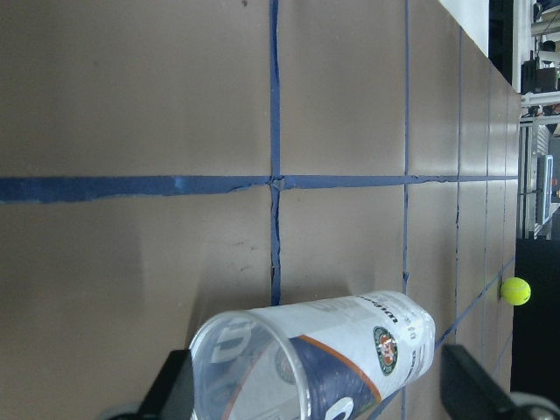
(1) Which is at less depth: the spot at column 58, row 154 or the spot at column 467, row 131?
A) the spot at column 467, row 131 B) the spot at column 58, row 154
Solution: B
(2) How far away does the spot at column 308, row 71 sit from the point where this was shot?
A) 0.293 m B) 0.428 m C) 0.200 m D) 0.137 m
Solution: A
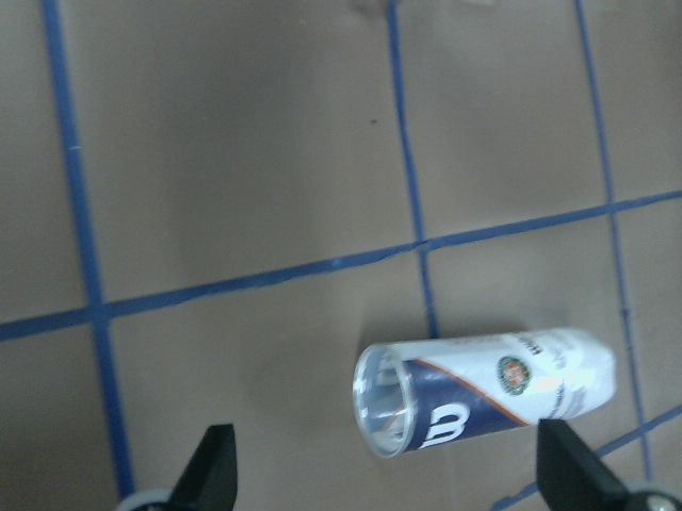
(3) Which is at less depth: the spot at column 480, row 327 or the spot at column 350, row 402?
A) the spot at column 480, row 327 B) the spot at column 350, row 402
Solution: B
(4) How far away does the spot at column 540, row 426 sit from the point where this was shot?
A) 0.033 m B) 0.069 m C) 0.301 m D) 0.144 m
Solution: D
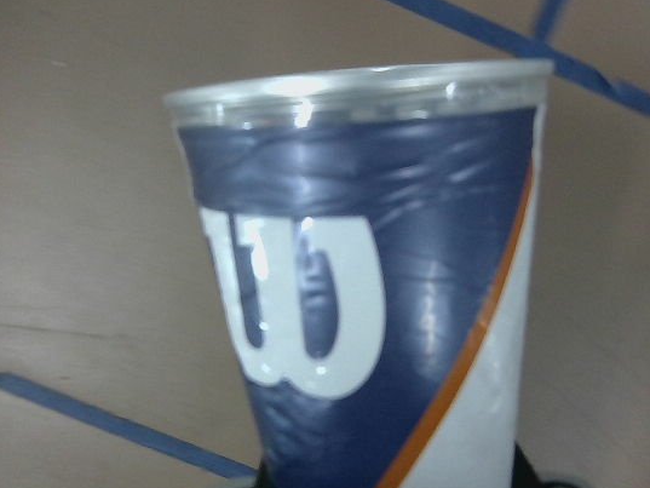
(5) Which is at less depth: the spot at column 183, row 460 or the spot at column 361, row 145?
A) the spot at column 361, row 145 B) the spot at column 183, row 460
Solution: A
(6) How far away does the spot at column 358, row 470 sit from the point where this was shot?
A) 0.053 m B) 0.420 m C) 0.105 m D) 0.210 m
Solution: C
